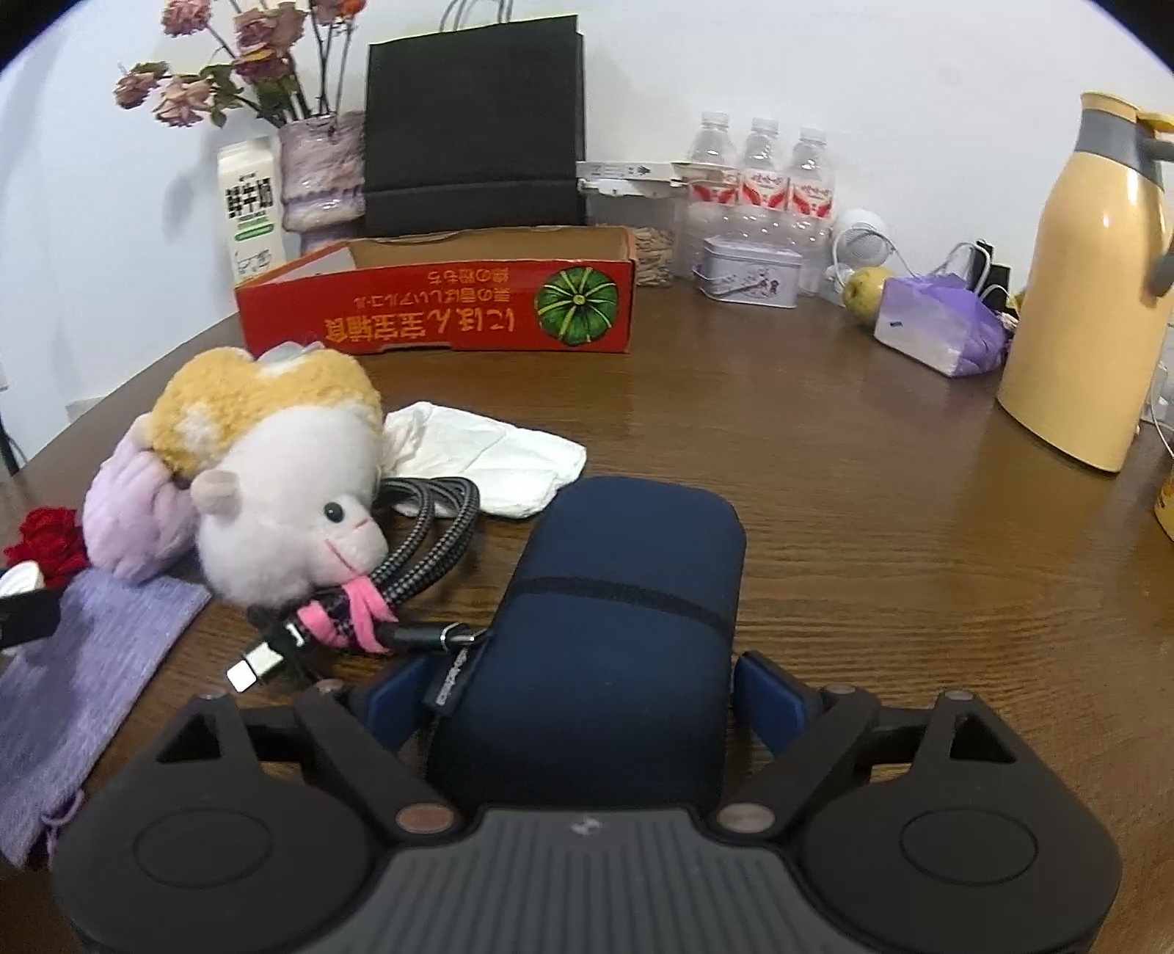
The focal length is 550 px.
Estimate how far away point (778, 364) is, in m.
0.39
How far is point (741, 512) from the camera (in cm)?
23.6
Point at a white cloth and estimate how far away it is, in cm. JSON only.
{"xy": [515, 468], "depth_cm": 23.9}
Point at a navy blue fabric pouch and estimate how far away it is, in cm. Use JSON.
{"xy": [596, 693], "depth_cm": 11.6}
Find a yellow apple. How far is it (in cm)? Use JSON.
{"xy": [862, 293], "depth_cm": 48.8}
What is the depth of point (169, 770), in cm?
5.3
